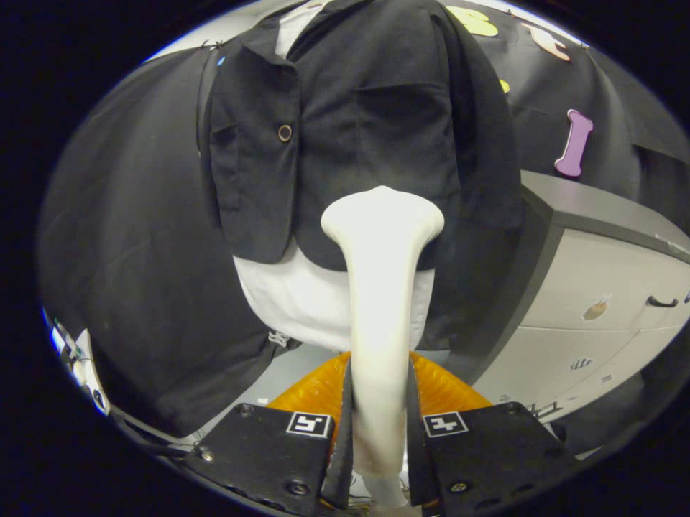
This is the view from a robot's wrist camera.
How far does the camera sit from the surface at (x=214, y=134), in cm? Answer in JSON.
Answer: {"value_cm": 28.0}
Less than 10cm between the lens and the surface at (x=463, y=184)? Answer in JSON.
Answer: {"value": false}
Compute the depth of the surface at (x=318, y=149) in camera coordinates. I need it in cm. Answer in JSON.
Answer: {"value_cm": 24.4}
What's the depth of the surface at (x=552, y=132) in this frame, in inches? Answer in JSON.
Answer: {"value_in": 15.4}
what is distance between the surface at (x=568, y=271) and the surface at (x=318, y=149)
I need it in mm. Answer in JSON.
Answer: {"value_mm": 328}
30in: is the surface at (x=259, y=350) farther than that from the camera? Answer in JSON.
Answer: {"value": true}
